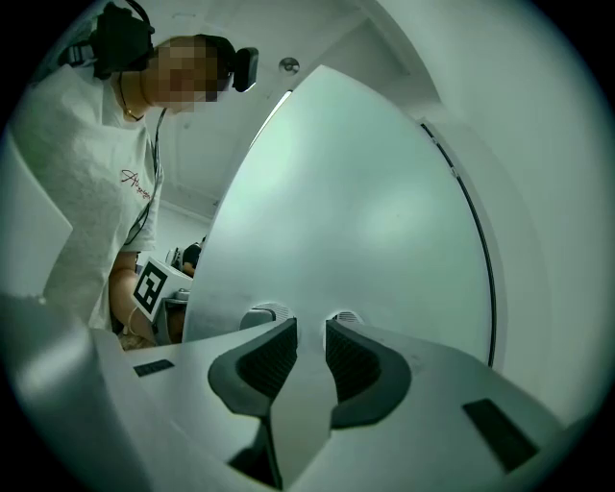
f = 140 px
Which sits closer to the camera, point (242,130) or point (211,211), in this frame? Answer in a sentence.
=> From the camera's viewpoint, the closer of point (242,130) and point (211,211) is point (242,130).
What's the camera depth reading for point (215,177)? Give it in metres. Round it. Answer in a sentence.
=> From where the picture was taken, point (215,177) is about 2.9 meters away.
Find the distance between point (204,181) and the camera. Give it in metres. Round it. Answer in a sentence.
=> From the lens, point (204,181) is about 3.0 meters away.
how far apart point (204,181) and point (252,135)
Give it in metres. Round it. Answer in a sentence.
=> Measured point to point, point (204,181) and point (252,135) are 1.8 meters apart.
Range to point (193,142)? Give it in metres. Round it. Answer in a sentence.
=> From the lens, point (193,142) is about 2.1 meters away.
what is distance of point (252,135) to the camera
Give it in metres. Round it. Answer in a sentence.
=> Relative to the camera, point (252,135) sits at a depth of 2.3 meters.
